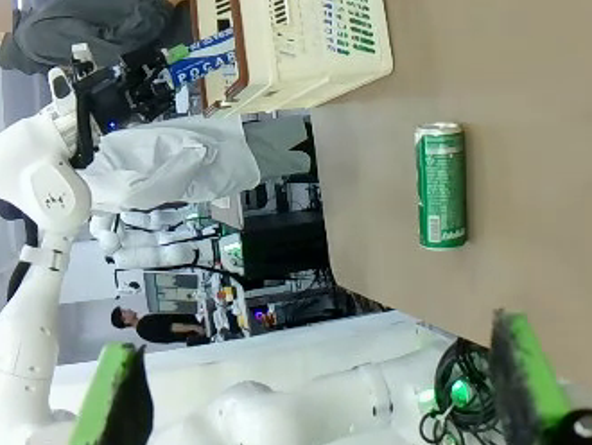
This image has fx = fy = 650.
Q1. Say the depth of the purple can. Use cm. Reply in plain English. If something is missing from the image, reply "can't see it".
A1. can't see it

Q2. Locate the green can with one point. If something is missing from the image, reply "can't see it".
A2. 444,183

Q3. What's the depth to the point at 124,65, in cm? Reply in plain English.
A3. Maybe 90.2 centimeters.

